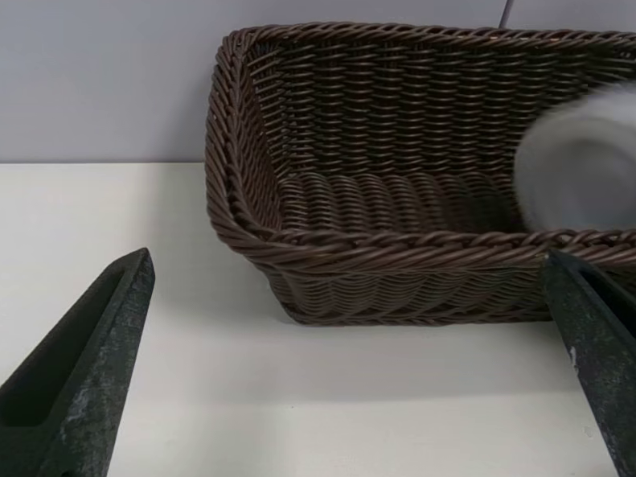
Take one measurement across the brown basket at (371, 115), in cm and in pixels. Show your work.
Physical span ≈ 18.7 cm
Edges: (512, 30), (512, 321)
Span in pixels = 321 - 30 = 291 px
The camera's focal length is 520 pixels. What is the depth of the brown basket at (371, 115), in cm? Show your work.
Depth = focal length · physical span / span in pixels = 520 · 18.7 / 291 = 33.4 cm
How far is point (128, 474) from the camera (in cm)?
24.9
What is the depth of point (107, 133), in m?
0.388
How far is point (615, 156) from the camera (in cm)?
27.0
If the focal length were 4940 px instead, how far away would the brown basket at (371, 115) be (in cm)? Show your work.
Depth = focal length · physical span / span in pixels = 4940 · 18.7 / 291 = 317.5 cm
